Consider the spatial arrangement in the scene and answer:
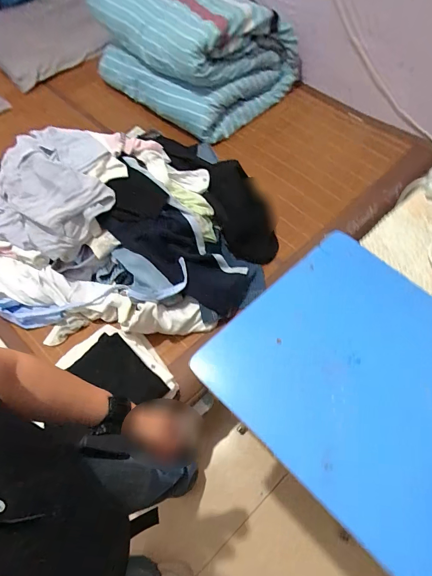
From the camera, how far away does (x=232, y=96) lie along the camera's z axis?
144.2cm

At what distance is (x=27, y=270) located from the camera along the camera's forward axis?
0.97 metres

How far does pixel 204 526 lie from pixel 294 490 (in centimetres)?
33.6

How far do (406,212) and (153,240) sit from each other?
0.62 m

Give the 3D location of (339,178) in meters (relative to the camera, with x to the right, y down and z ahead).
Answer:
(0.472, -0.392, 1.294)

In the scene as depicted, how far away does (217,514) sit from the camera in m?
1.01

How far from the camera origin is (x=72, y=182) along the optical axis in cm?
87.8

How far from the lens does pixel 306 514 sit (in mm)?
962

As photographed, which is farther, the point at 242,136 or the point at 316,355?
the point at 242,136

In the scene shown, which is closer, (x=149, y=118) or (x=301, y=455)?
(x=301, y=455)

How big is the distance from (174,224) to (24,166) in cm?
38.2

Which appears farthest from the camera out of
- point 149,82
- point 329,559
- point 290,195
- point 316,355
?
point 149,82

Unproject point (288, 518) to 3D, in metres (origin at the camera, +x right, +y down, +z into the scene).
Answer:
(0.248, 0.789, 0.970)

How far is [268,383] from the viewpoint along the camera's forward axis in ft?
1.66

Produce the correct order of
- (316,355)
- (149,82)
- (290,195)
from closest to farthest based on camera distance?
(316,355) → (290,195) → (149,82)

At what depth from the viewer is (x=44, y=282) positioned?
0.97 m

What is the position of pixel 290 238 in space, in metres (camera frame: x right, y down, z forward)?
(0.256, -0.151, 1.124)

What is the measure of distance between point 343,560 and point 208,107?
5.370 ft

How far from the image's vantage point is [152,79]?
4.777 ft

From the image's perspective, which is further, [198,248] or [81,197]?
[198,248]

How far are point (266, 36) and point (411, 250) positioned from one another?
1.07 metres

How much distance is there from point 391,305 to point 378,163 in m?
0.92

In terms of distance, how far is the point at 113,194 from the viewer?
0.91 meters
